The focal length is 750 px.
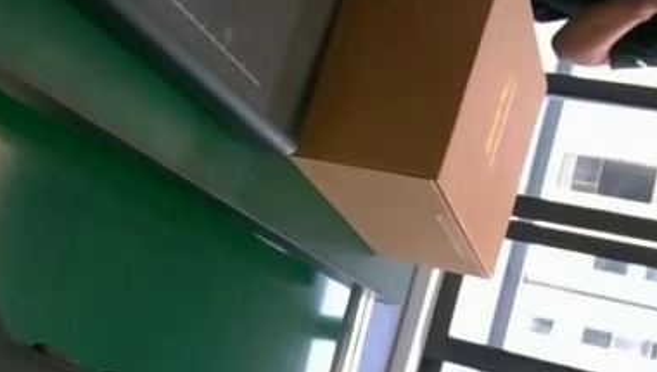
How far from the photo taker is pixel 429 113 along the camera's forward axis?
52.3 centimetres

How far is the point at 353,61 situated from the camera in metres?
0.550

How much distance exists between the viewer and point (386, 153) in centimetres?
52.7

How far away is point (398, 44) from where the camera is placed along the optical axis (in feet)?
1.782

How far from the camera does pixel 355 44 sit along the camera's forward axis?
1.813ft
